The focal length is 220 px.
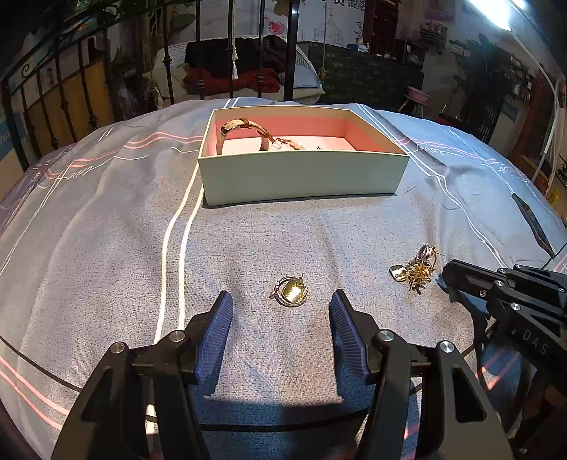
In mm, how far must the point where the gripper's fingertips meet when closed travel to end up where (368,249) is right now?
72

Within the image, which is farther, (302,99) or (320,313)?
(302,99)

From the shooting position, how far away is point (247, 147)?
264 mm

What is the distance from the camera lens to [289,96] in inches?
29.51

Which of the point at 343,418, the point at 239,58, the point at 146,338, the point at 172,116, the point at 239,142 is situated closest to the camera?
the point at 343,418

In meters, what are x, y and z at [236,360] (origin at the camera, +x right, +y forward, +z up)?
(-0.023, 0.096, -0.061)

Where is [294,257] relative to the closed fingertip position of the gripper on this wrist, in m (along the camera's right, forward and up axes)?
(0.008, 0.014, 0.022)

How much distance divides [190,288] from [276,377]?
0.071m

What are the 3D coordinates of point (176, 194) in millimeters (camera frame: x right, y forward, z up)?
(-99, 182, 41)

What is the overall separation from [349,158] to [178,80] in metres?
1.483

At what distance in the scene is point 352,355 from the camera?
0.074 m

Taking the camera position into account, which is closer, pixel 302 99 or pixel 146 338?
pixel 146 338

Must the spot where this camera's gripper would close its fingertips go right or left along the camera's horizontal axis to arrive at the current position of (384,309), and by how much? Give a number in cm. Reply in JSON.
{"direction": "right", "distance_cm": 6.4}

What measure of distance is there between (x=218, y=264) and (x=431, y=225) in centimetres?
18.9

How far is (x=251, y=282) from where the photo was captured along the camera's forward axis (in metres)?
0.129

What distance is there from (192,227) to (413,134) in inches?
17.17

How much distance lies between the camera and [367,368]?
5.9cm

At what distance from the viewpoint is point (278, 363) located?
0.318 ft

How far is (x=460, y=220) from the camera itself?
0.587 ft

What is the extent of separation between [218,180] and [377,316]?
152mm

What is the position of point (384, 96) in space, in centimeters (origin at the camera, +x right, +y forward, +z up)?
(129.3, 213.0, 181.5)

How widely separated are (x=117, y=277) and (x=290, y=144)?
0.818 feet

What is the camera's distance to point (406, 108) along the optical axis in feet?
7.285

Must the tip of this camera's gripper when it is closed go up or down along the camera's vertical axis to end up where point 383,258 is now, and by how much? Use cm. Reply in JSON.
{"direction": "up", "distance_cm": 2.0}

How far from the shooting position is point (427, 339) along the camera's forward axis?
0.103m

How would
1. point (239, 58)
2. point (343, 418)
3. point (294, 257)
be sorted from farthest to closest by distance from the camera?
point (239, 58) → point (294, 257) → point (343, 418)

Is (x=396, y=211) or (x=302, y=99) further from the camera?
(x=302, y=99)
